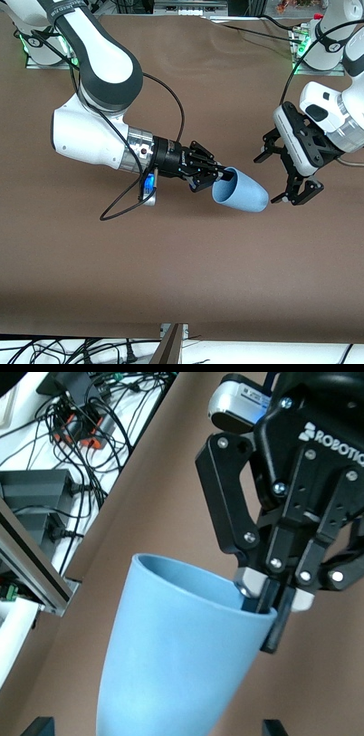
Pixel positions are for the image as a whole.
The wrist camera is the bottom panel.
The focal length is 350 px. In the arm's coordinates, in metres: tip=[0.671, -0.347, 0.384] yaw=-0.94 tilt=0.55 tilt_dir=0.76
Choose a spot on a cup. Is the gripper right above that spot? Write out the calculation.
Cup: at (166, 681)
Spot straight below the gripper: (169, 732)
Offset right in the picture ≈ 0.000 m
Offset up in the picture ≈ 0.024 m
Picture right, in the arm's axes = (cos(yaw), sin(yaw)) = (cos(-0.94), sin(-0.94)) = (0.590, -0.808)
Picture up, in the arm's axes = (-sin(yaw), cos(yaw)) = (0.808, 0.590)
Move = offset right × picture right + offset up × picture up = 0.000 × (0.590, -0.808) + 0.024 × (0.808, 0.590) = (0.019, 0.014) m
New position = tip + move = (0.671, -0.347) + (0.019, 0.014) = (0.690, -0.333) m
Distance to move = √(0.019² + 0.014²) = 0.024 m
Lined up (within 0.02 m)? 0.024 ≥ 0.02, so no
